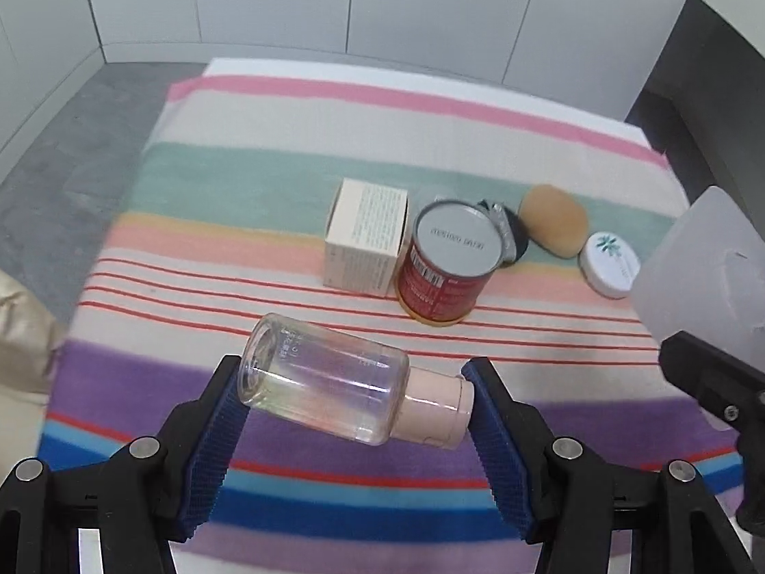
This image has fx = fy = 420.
Suppose you stand behind the camera facing the same way. Which shoulder, right or left, is the striped cloth at (213,242) closer to? Format: JSON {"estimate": "left"}
Is it a mistake to think the pink cap at (433,415) is larger in real life than the cardboard box at (365,230)? Format: JSON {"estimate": "yes"}
Which would need the smaller protective sleeve, the pink cap at (433,415) or the cardboard box at (365,230)? Format: JSON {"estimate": "the pink cap"}
